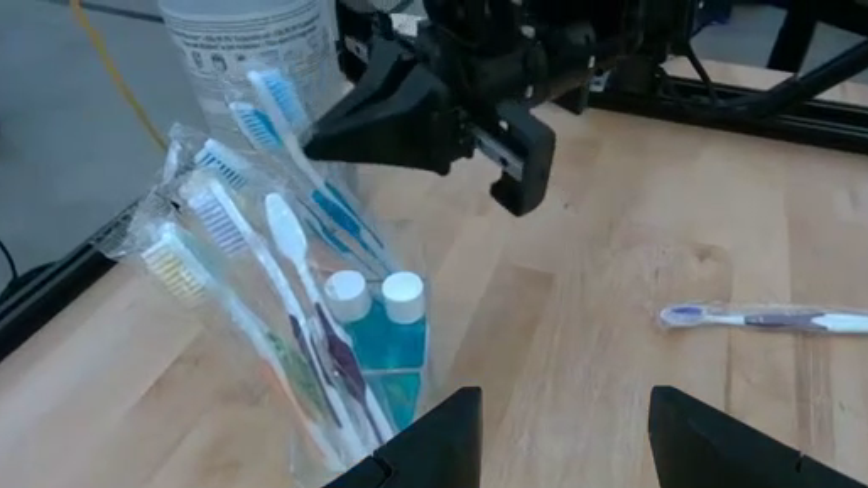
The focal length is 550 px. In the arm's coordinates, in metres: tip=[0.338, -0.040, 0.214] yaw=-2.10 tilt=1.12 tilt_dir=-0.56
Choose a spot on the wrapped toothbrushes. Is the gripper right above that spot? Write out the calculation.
Wrapped toothbrushes: pixel (281, 102)
Spot straight below the gripper: below the image
Gap right in the image ≈ -0.133 m
Gap up in the image ≈ 0.221 m
Image right, in the arm's axes = (cos(yaw), sin(yaw)) = (cos(-2.10), sin(-2.10)) = (-0.505, -0.863)
Image up, in the arm's axes = (-sin(yaw), cos(yaw)) = (0.863, -0.505)
Move = gap right · image right + gap up · image up = -0.133 · (-0.505, -0.863) + 0.221 · (0.863, -0.505) = (0.258, 0.003) m
Goal = tip + move = (0.338, -0.040) + (0.258, 0.003) = (0.596, -0.037) m
Length of the move = √(0.258² + 0.003²) = 0.258 m
Lined up (within 0.02 m)? 0.258 ≥ 0.02, so no
